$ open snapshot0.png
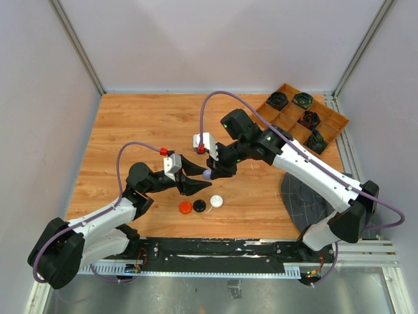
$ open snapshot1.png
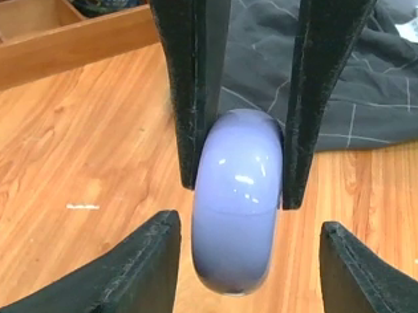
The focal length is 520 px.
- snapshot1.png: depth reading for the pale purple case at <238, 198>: 4.6 inches.
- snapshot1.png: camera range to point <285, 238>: 16.4 inches.
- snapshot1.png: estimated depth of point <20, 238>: 16.2 inches.
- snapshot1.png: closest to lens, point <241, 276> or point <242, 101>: Point <241, 276>.
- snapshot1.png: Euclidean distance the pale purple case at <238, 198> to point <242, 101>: 14.7 inches.
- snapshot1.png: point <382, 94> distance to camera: 20.3 inches.
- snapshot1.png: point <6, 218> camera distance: 16.8 inches.
